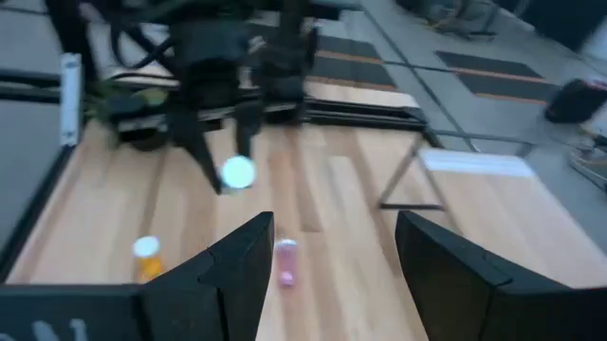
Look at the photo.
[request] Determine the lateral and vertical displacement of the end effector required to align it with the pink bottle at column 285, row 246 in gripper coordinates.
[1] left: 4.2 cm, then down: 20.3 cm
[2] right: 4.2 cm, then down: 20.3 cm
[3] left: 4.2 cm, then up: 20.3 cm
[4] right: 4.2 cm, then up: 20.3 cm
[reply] 1
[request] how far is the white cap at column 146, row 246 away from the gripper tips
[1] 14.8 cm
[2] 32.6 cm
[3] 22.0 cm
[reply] 2
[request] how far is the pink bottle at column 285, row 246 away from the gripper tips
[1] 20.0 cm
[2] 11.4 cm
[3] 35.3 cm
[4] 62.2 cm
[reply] 3
